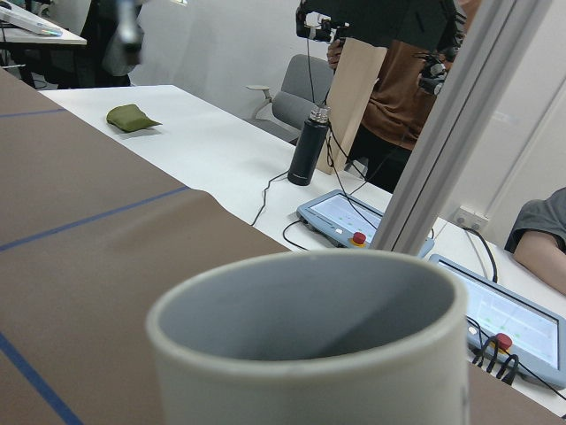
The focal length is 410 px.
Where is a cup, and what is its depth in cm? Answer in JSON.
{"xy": [345, 336], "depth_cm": 14.8}
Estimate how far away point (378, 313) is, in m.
0.142
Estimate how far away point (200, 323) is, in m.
0.129
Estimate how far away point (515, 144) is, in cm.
213.7
